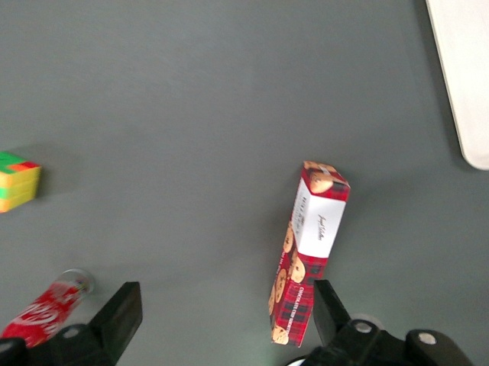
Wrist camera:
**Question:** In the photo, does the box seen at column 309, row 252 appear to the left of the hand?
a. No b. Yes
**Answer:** a

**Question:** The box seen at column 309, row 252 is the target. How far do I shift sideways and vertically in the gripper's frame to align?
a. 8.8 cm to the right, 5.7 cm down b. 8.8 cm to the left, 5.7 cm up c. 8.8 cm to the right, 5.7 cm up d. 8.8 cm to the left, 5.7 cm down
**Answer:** a

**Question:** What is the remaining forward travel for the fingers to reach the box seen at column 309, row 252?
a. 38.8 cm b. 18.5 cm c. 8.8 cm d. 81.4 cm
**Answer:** b

